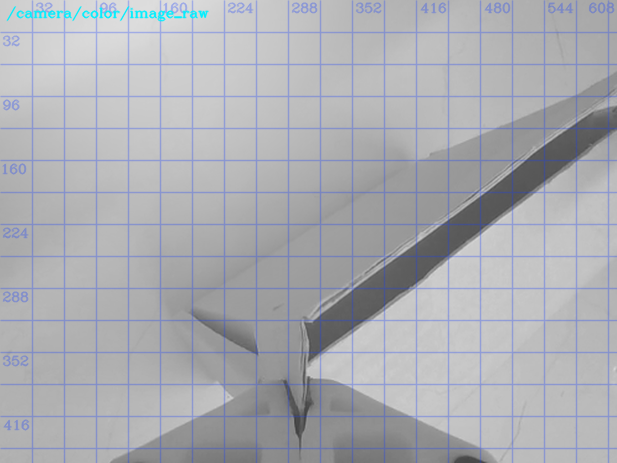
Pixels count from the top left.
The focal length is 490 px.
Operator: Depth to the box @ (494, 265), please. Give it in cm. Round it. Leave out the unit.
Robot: 13
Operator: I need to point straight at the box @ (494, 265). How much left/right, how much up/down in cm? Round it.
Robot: right 5, then up 0
